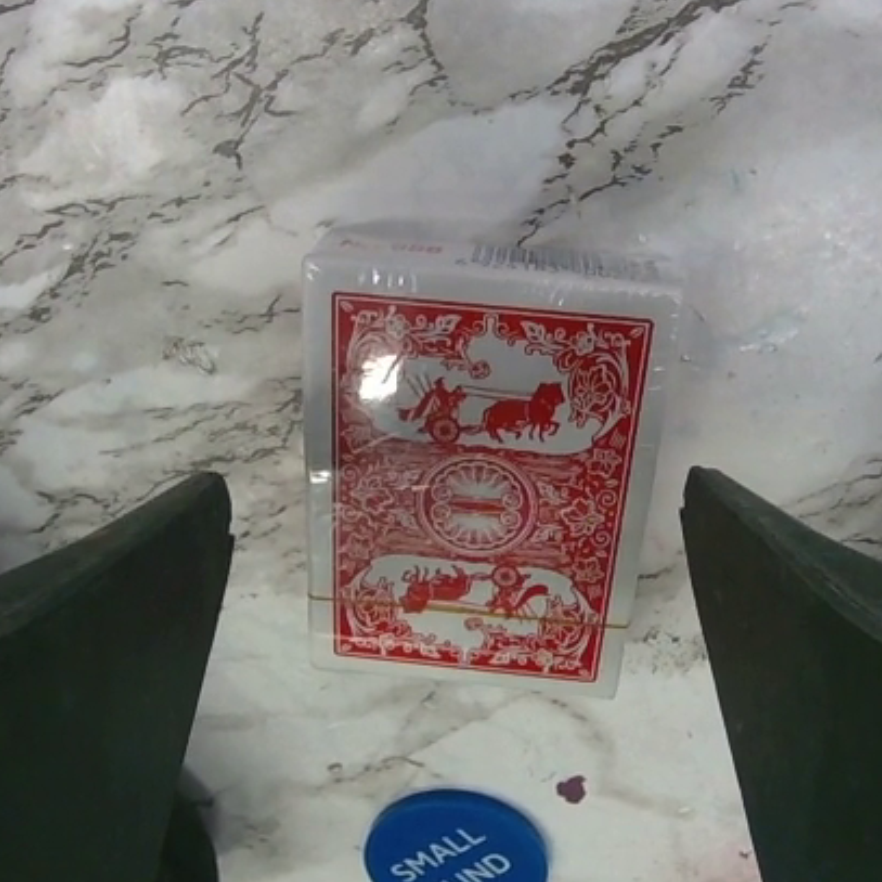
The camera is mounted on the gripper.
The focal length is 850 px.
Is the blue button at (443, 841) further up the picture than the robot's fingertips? No.
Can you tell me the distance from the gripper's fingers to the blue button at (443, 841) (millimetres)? Looks like 123 millimetres.
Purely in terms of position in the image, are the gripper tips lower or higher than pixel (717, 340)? In the image, the gripper tips appear lower than pixel (717, 340).
